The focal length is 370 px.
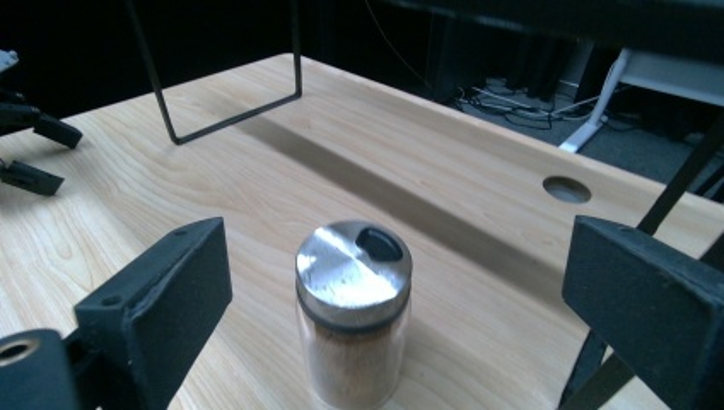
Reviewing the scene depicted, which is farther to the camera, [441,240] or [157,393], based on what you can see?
[441,240]

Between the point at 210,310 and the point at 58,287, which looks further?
the point at 58,287

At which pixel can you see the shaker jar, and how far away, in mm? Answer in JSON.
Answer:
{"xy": [354, 318], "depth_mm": 150}

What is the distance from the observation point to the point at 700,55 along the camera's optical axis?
0.102 metres

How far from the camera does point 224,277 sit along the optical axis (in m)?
0.089

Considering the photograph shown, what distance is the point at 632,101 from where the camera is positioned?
2.003 metres

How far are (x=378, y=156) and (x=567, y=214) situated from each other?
0.202 meters

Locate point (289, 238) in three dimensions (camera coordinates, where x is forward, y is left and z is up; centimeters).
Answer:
(31.8, 6.2, -2.8)

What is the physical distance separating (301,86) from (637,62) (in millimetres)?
1859

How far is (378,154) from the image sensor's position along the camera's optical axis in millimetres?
427

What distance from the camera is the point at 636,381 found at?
0.229 metres

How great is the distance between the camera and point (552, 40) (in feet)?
6.864

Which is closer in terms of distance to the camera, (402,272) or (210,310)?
(210,310)

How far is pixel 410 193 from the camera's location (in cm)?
37.1

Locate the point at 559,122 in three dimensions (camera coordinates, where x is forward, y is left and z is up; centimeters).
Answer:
(201.8, -107.9, 45.4)

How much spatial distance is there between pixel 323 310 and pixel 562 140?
2.013 meters

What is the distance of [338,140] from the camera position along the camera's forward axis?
17.69 inches

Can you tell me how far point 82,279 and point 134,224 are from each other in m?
0.063
